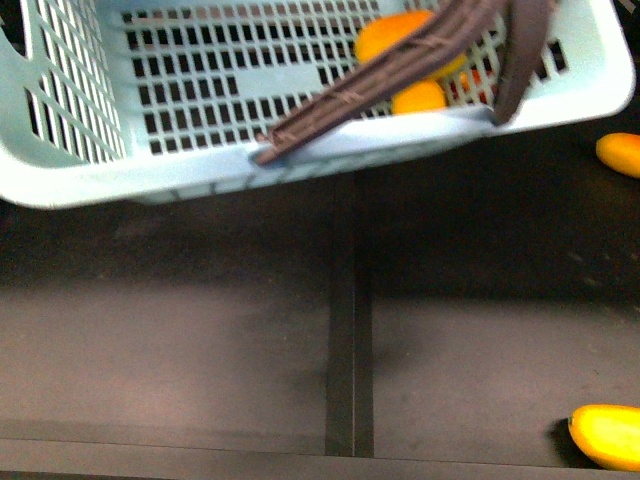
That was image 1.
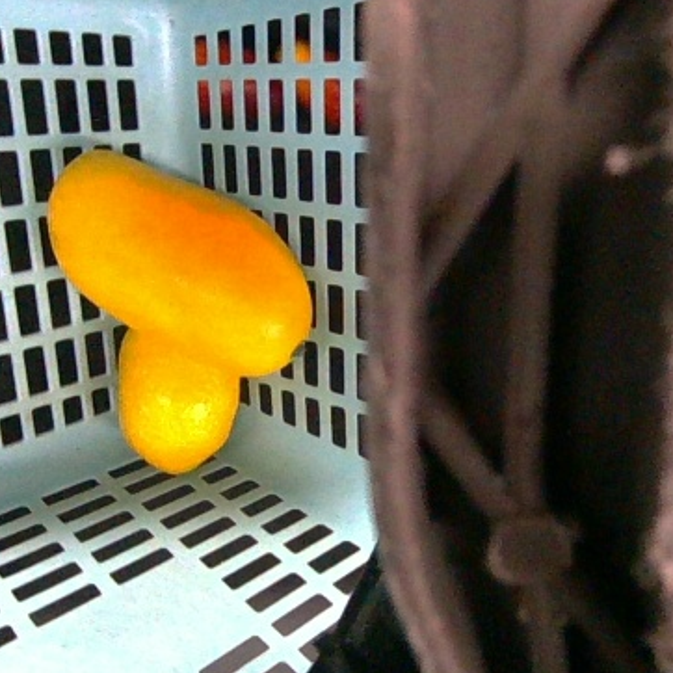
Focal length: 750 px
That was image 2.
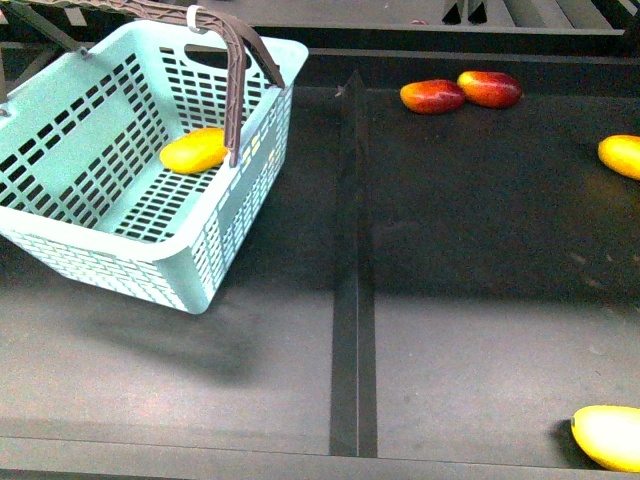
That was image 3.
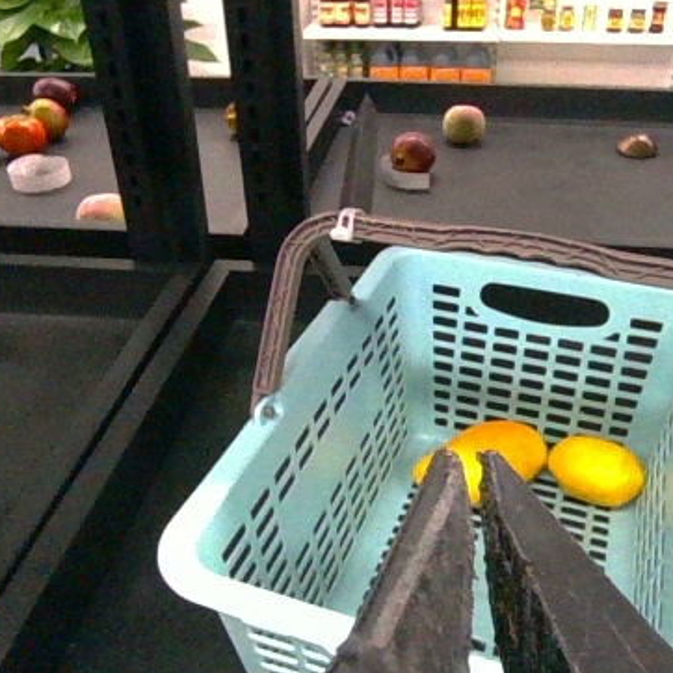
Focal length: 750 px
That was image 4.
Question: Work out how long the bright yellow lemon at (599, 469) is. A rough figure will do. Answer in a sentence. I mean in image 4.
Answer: The estimate for the length of the bright yellow lemon at (599, 469) is 8cm.

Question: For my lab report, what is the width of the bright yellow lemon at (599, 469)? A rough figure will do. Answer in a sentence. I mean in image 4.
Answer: In reality, the bright yellow lemon at (599, 469) is 5cm wide.

